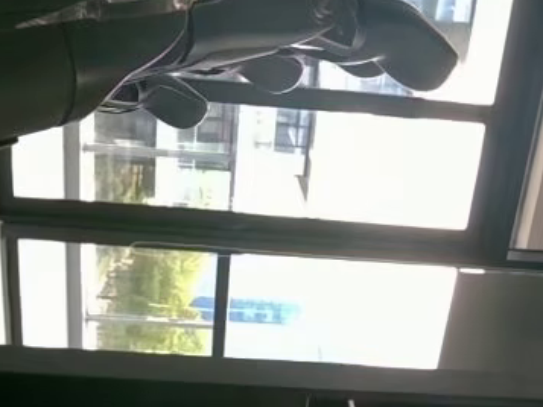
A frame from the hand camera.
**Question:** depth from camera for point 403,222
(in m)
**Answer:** 2.648 m or so.

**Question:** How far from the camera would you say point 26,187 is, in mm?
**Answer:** 2699 mm.

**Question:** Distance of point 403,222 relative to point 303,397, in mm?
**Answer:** About 2291 mm apart.

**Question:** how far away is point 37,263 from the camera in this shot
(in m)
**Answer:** Roughly 2.788 m.

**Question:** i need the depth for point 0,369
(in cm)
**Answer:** About 41.4 cm.

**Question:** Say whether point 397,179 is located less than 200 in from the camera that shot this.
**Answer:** yes

